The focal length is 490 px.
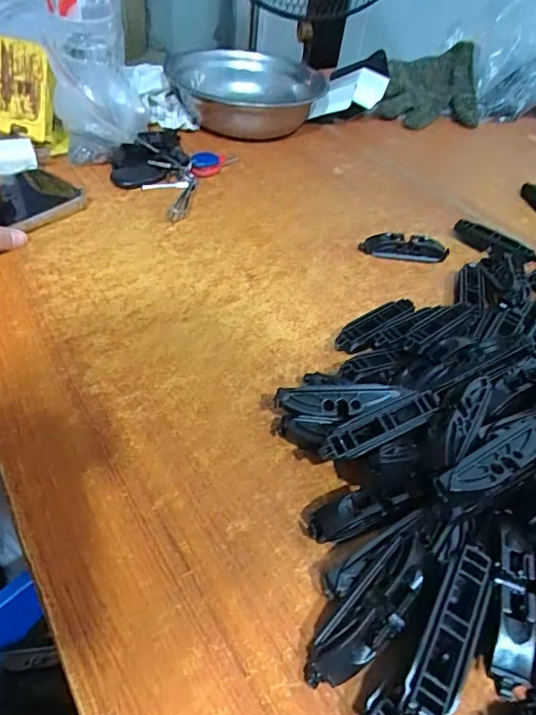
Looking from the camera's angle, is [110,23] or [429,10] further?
[429,10]

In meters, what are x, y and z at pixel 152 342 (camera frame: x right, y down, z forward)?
(-0.082, -0.011, 0.350)

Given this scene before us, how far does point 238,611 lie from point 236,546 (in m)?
0.03

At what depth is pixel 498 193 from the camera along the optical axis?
56.9 cm

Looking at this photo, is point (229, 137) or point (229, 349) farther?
point (229, 137)

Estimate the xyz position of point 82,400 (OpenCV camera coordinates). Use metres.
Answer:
(-0.117, 0.027, 0.308)

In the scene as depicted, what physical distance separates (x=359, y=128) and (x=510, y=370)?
0.48 m

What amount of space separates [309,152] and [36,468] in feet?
1.57

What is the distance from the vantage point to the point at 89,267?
15.92 inches

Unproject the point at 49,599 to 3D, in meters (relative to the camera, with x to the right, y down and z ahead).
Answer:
(-0.101, 0.112, 0.227)

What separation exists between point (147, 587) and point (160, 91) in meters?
0.56

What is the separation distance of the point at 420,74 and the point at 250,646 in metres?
0.76

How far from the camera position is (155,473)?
27.8cm

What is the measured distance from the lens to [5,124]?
20.52 inches

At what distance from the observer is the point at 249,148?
590 millimetres

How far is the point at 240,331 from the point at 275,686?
22.6 cm

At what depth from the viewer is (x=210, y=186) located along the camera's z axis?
1.694 feet

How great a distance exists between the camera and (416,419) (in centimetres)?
28.0

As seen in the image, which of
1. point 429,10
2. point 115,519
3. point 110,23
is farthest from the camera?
point 429,10

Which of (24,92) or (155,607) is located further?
(24,92)

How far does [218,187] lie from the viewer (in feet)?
1.70

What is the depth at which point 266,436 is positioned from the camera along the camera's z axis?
303 millimetres

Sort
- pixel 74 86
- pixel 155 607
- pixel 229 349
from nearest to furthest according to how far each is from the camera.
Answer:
1. pixel 155 607
2. pixel 229 349
3. pixel 74 86
